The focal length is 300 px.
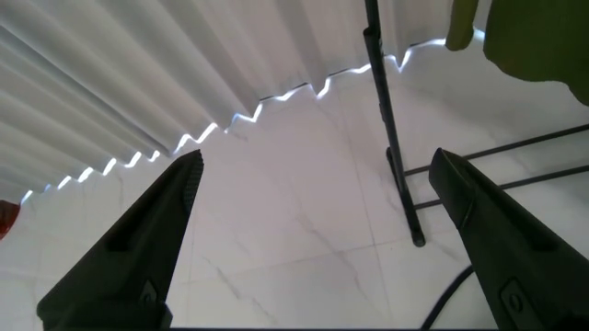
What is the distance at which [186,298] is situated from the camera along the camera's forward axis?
4.105 ft

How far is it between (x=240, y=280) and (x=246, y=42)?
1015 mm

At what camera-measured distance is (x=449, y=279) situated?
0.948 metres

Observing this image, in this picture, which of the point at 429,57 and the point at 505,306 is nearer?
the point at 505,306

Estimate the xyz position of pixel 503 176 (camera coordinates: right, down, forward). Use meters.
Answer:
(0.753, 0.039, 1.049)

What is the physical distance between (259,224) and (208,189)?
37.3 cm

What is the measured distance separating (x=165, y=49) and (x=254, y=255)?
3.092 ft

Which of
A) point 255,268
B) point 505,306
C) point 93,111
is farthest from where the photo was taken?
point 93,111

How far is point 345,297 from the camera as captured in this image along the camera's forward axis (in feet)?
3.397

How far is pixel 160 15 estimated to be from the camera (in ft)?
3.687

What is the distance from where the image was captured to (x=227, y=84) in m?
1.411

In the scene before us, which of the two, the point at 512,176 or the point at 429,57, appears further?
the point at 429,57

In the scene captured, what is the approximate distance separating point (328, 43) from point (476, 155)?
0.798m

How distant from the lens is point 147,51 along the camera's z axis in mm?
1213

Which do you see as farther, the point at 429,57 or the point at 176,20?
the point at 429,57

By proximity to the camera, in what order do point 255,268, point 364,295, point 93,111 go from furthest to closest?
point 93,111 → point 255,268 → point 364,295

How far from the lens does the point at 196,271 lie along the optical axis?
51.22 inches

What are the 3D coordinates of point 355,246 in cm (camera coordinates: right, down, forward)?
(23.8, 30.2, 111.0)

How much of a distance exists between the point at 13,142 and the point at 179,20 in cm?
122.4

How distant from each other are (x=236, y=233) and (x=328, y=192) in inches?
17.66

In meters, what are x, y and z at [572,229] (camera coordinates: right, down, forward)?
(0.865, 0.196, 0.909)

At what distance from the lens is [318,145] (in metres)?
1.402

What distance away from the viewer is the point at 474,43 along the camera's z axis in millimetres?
1332
